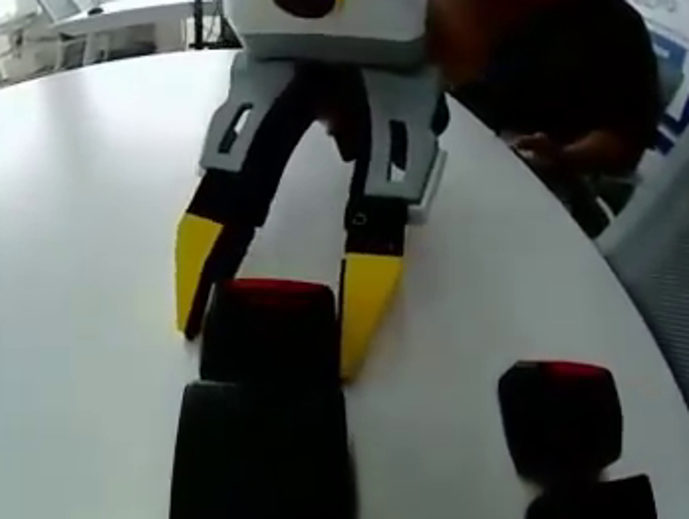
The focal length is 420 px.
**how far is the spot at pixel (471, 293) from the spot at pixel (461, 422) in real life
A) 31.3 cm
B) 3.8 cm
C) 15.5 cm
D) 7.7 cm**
D)

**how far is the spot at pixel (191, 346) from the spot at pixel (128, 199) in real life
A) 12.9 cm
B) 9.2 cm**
A)

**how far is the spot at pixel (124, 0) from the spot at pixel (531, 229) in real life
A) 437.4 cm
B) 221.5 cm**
B)

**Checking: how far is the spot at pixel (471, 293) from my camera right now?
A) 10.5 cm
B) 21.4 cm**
B)

